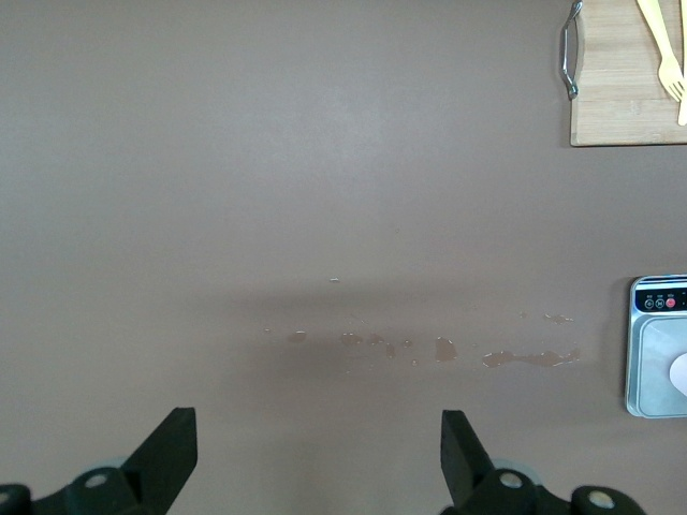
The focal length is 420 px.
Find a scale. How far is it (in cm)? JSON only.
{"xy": [657, 335], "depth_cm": 55.1}
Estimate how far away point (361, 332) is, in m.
0.580
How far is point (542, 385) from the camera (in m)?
0.594
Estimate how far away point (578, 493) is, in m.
0.100
